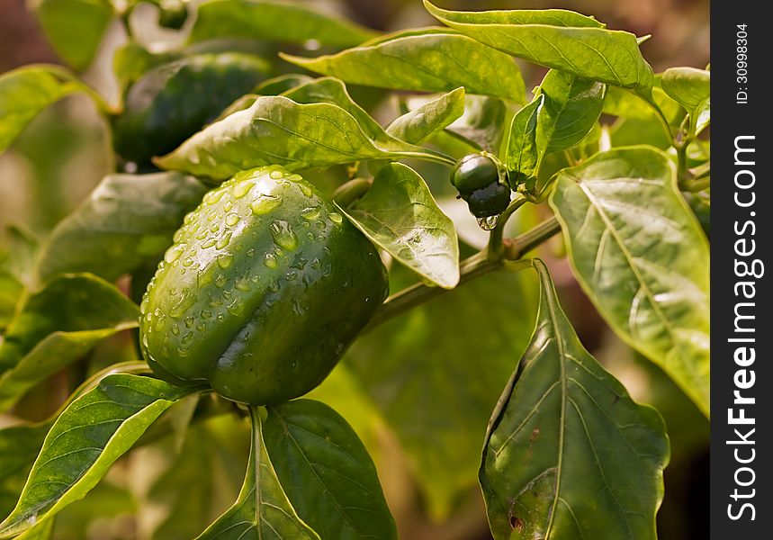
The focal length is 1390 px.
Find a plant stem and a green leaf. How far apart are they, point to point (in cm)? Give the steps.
Plant stem: pixel (467, 272), depth: about 41.1 cm
Green leaf: pixel (283, 141), depth: about 38.3 cm
Gap in the image plane: about 6.4 cm
Depth gap = 41.1 - 38.3 = 2.8 cm
Total distance = sqrt(gap in the image plane^2 + depth gap^2) = sqrt(6.4^2 + 2.8^2) = 7.0 cm
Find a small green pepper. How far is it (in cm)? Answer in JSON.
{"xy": [260, 290], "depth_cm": 36.8}
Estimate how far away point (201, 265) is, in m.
0.373
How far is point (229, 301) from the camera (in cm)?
36.9
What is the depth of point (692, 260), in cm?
34.1
